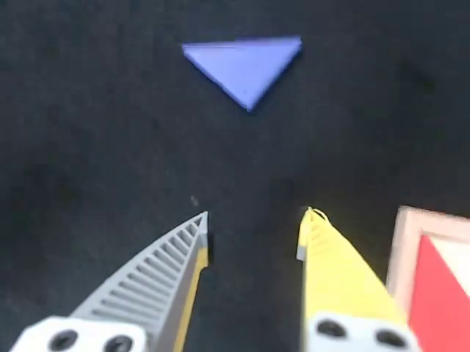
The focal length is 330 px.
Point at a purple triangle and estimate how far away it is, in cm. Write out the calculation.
Position in the image: (244, 64)
Opposite edges: (241, 40), (246, 109)
Apparent size = sqrt((246 - 241)^2 + (109 - 40)^2) = 69 px
True size: about 4.0 cm
Distance from the camera = focal length * true size / apparent size = 330 * 4.0 / 69 = 19.1 cm
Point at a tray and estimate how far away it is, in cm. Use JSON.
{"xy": [400, 235], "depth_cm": 18.5}
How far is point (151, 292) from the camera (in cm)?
8.8
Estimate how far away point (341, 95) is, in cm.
19.0
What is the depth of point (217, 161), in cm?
18.7
